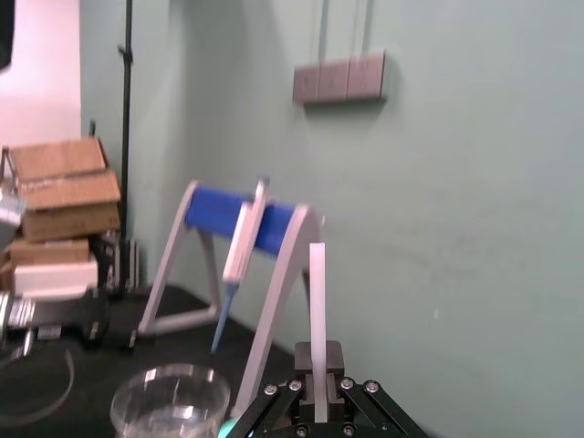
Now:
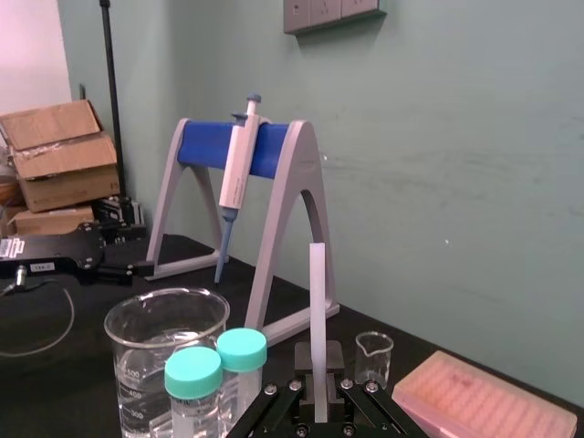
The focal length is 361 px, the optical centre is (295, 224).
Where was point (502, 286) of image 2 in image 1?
[487, 363]
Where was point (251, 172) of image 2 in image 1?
[255, 246]
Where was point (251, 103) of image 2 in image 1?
[260, 186]
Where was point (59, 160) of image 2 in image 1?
[63, 194]
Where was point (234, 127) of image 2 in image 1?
[243, 207]
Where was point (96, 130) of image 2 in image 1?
[102, 166]
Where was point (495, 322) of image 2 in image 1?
[481, 399]
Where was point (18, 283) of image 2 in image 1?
[25, 352]
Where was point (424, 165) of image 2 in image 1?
[417, 239]
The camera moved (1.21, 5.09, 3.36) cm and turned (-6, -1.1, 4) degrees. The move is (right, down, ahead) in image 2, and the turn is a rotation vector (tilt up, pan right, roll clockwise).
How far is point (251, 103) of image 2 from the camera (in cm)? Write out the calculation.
In image 1: (260, 186)
Lens distortion: small
With the camera's turn undone = (260, 186) rotated by (6, 1.1, -4) degrees = (263, 150)
Shift in y = 150 - 103 = 47 px
Pixels from centre = 150 - 224 = -74 px
Depth = (focal length · move down - pixels from centre · move ahead) / shift = (361 · 5.09 - (-74) · 3.36) / 47 = (1837.49 - (-248.64)) / 47 = 2086.13 / 47 = 44.4 cm
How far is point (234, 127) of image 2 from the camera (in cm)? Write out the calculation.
In image 1: (243, 207)
Lens distortion: small
With the camera's turn undone = (243, 207) rotated by (6, 1.1, -4) degrees = (247, 172)
Shift in y = 172 - 127 = 45 px
Pixels from centre = 172 - 224 = -52 px
Depth = (focal length · move down - pixels from centre · move ahead) / shift = (361 · 5.09 - (-52) · 3.36) / 45 = (1837.49 - (-174.72)) / 45 = 2012.21 / 45 = 44.7 cm
